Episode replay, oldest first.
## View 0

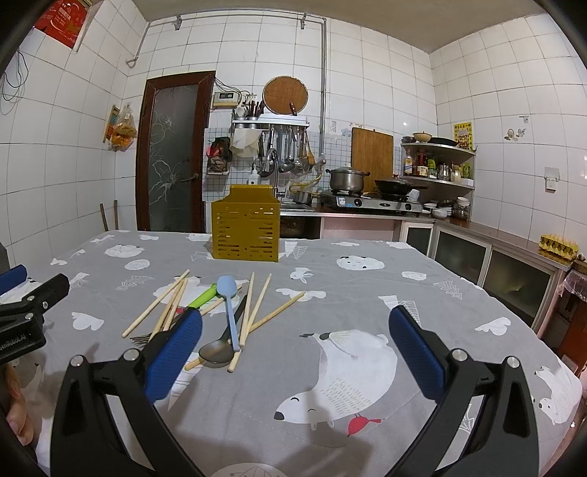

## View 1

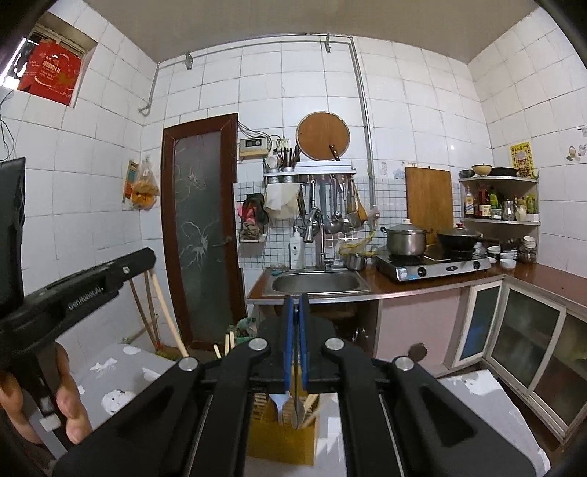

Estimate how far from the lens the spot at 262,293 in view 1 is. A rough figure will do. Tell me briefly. It's 1.0 m away.
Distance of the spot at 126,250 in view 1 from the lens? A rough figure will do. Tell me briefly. Approximately 1.4 m.
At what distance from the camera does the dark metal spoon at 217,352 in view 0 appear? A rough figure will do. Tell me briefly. It's about 0.2 m away.
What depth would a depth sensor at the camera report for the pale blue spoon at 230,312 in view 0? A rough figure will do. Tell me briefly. About 0.3 m from the camera.
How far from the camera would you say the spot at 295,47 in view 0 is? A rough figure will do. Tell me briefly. Close to 1.5 m.
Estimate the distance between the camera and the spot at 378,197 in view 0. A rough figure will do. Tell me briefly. I'd say 1.6 m.
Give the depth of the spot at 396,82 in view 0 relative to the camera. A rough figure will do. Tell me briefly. 1.7 m or so.
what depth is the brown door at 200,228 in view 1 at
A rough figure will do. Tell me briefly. Around 1.6 m.
